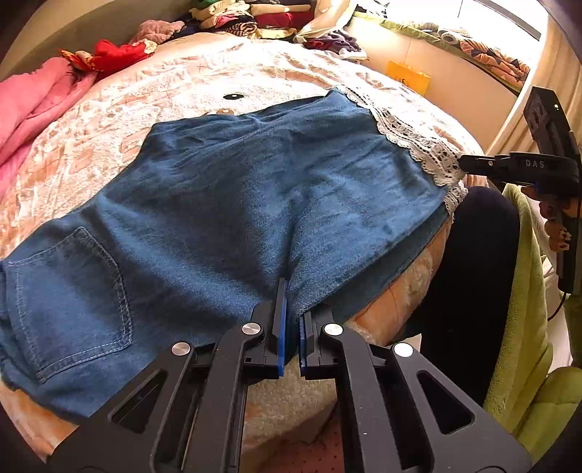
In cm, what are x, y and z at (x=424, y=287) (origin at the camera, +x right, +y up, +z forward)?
(13.7, -5.7, 19.6)

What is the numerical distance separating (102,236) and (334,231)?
6.55 inches

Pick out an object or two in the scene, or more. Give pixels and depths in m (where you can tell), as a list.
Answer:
- white lace hem (411, 142)
- back pocket (76, 298)
- dark-clothed knee (473, 273): 0.178 m

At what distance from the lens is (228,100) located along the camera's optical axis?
27.1 cm

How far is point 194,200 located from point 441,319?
28.3 centimetres

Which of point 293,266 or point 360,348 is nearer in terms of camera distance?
point 360,348

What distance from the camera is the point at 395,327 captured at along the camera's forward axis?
0.579 feet

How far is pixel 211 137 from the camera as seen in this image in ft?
0.609

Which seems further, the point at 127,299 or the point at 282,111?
the point at 282,111

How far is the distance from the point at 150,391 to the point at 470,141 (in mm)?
530

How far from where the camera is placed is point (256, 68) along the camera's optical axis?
0.365m

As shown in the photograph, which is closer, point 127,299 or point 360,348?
point 360,348

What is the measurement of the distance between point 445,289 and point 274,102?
314mm

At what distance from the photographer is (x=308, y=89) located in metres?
0.294

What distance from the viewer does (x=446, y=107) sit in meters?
1.079

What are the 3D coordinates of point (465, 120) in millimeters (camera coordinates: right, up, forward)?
(1168, 743, 1011)

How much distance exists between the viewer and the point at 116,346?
9.3cm

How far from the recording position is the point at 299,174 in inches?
6.93
